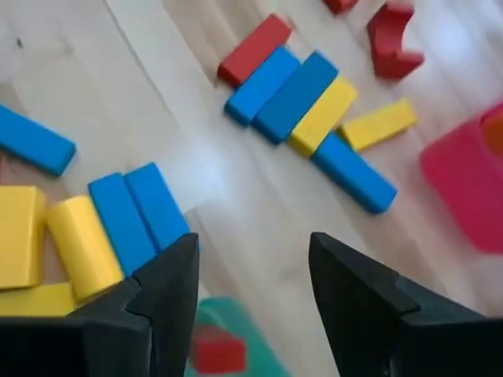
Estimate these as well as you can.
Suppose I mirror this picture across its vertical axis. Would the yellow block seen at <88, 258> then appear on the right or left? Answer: right
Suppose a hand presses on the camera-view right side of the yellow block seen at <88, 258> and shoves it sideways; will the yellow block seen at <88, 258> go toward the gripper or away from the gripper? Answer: away from the gripper
